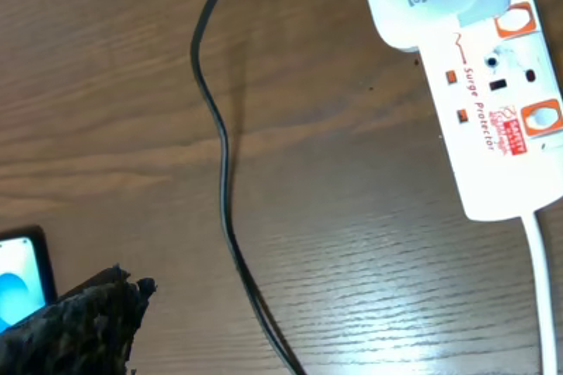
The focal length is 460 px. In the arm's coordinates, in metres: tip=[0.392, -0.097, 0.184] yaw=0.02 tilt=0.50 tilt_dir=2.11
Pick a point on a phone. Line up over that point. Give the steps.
Phone: pixel (13, 269)
Going straight down, the gripper lands at: (428, 181)
Offset right in the picture ≈ -0.335 m
Offset up in the picture ≈ -0.085 m
Picture right, in the arm's axes = (cos(yaw), sin(yaw)) = (cos(0.02), sin(0.02)) = (1.000, 0.020)
Picture up, in the arm's axes = (-sin(yaw), cos(yaw)) = (-0.020, 1.000)
Move = offset right * picture right + offset up * picture up = -0.335 * (1.000, 0.020) + (-0.085) * (-0.020, 1.000) = (-0.333, -0.092) m
New position = tip + move = (0.392, -0.097) + (-0.333, -0.092) = (0.059, -0.189) m
Length of the move = sqrt((-0.333)^2 + (-0.092)^2) = 0.345 m
Lined up before moving (within 0.02 m)? 0.345 >= 0.02, so no
